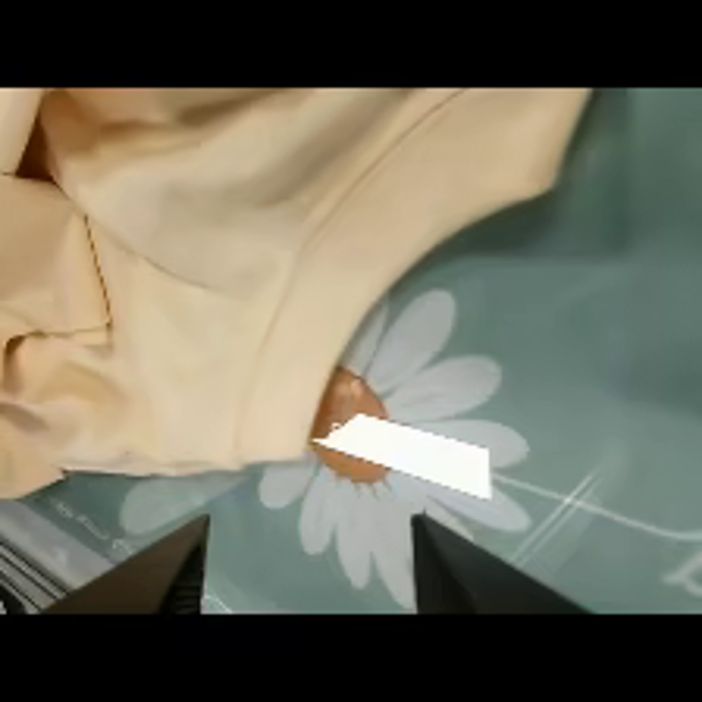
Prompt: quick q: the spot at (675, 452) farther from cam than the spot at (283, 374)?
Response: no

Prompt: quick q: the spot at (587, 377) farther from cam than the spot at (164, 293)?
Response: no

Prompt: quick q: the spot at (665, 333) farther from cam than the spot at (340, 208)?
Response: no

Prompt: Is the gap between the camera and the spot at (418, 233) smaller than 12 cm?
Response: no

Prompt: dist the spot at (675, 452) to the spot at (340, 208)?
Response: 10.4 cm

